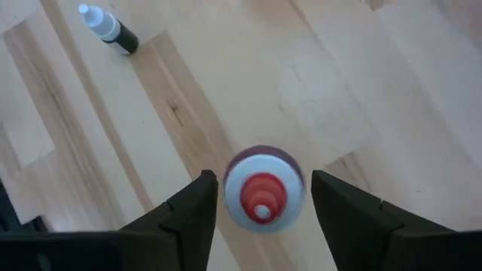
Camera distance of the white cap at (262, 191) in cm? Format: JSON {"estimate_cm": 7.8}
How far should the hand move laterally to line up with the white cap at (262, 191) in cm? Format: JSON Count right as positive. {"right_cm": -0.4}
